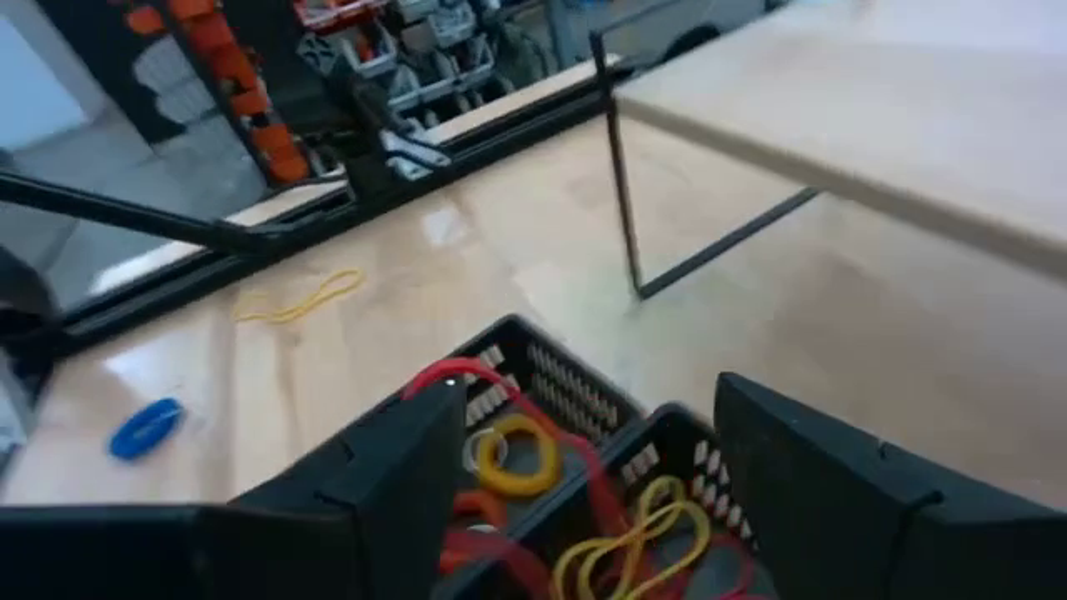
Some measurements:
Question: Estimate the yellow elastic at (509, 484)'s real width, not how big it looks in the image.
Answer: That'd be about 5cm.

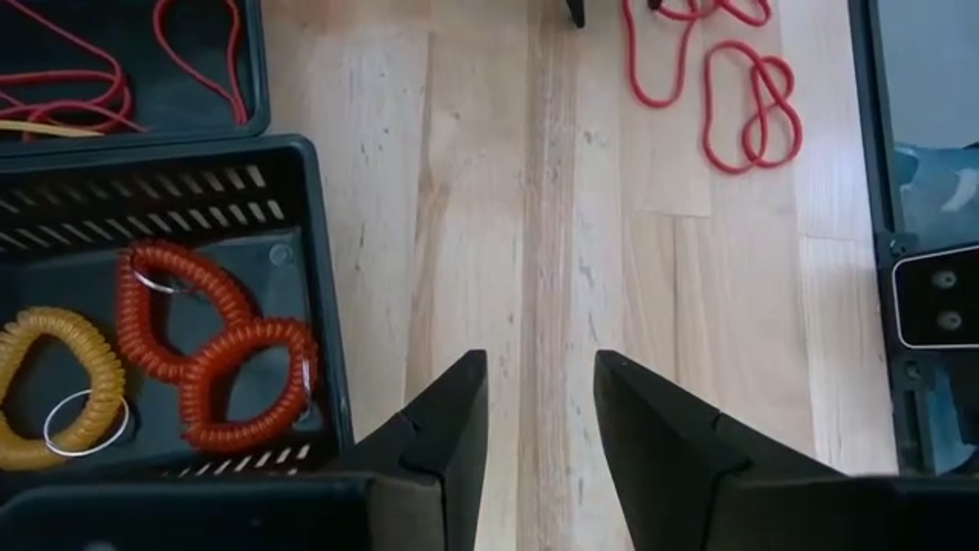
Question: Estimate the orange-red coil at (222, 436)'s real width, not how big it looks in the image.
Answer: That'd be about 5cm.

